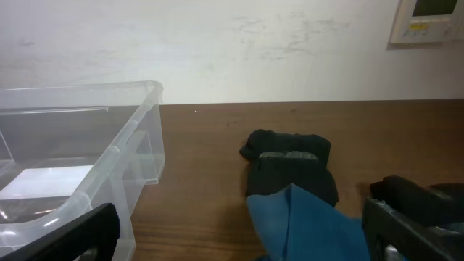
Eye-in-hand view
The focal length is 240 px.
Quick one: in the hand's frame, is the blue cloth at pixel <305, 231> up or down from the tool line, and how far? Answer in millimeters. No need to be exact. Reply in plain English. Roughly 91 mm down.
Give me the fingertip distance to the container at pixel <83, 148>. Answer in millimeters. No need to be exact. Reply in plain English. That's about 437 mm.
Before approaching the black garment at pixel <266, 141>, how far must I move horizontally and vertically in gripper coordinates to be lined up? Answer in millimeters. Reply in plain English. It's 60 mm right and 115 mm down in the gripper's frame.
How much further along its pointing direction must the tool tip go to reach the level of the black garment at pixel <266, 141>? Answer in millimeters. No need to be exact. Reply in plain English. It's 287 mm.
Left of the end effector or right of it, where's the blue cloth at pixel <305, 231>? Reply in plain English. Right.
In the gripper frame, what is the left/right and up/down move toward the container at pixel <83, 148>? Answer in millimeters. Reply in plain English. The sideways and vertical offset from the gripper's axis to the container at pixel <83, 148> is 276 mm left and 142 mm down.
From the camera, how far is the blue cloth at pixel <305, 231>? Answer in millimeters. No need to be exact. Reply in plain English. About 200 mm.
